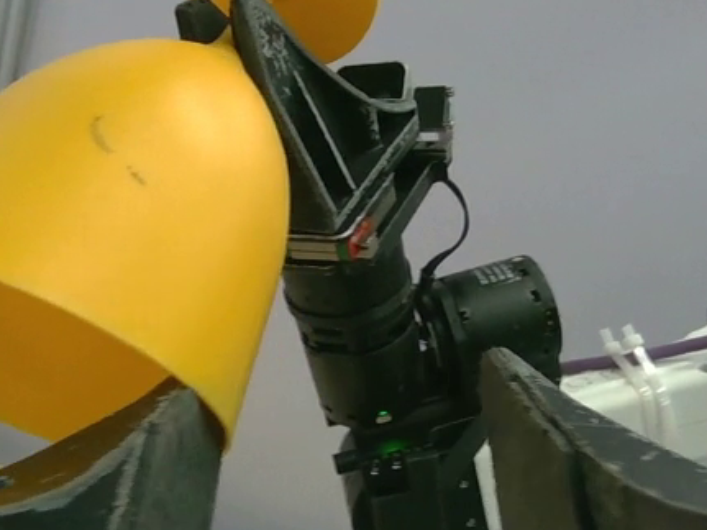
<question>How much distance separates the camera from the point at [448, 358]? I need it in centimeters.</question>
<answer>30.5 cm</answer>
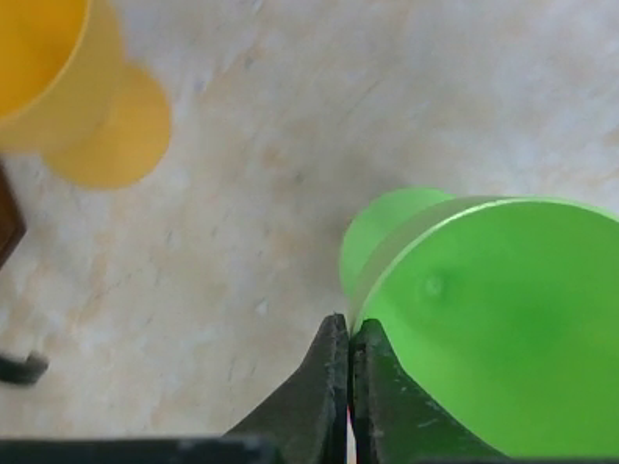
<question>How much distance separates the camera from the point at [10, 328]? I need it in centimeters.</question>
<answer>33.8 cm</answer>
